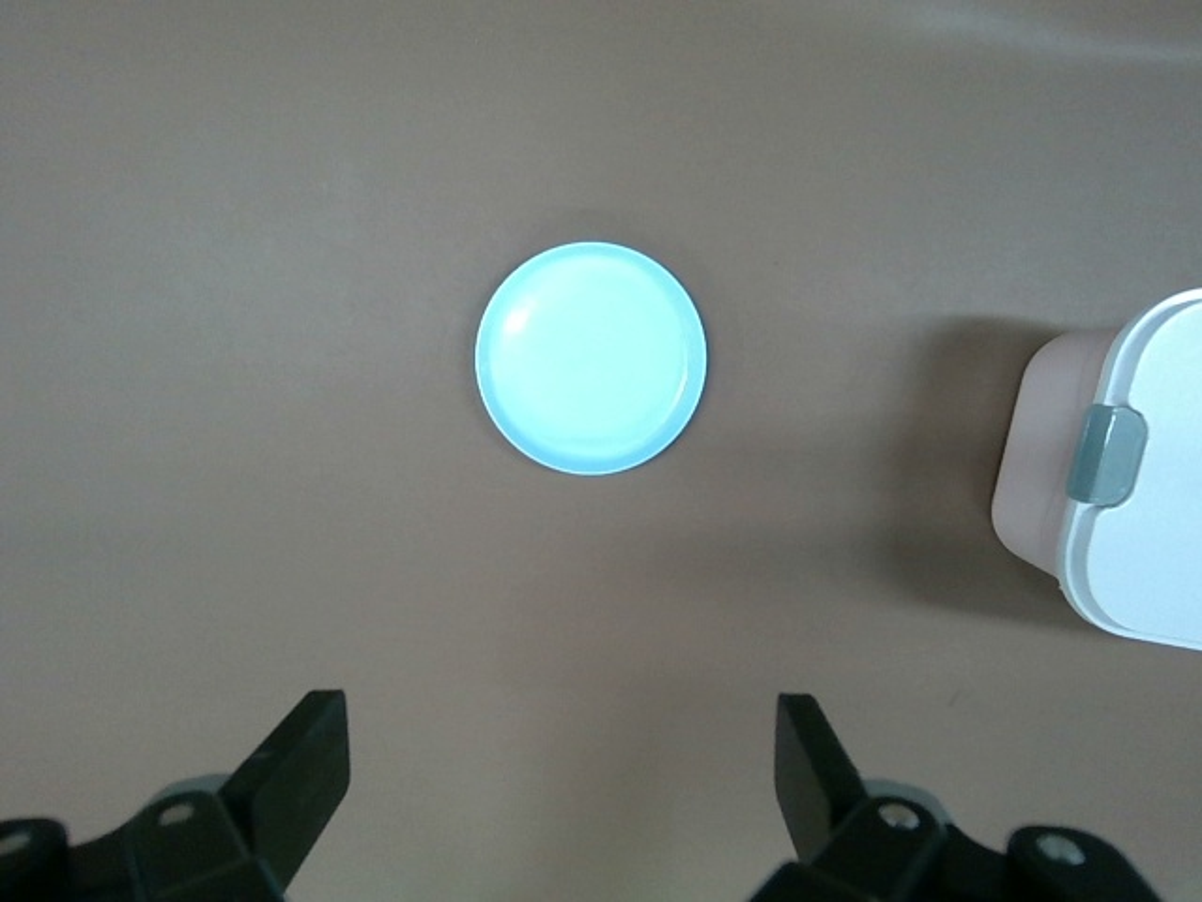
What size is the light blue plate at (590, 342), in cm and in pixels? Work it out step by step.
True size ~ 18.6 cm
Edges: (590, 243), (590, 474)
Size in the image = 474 - 243 = 231 px
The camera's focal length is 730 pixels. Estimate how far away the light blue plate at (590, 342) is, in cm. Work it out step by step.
Depth = focal length * true size / size in the image = 730 * 18.6 / 231 = 58.8 cm
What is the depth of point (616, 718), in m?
0.65
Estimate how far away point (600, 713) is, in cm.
64.9
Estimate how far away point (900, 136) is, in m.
0.59
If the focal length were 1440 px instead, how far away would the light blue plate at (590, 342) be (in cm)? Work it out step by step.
Depth = focal length * true size / size in the image = 1440 * 18.6 / 231 = 115.9 cm
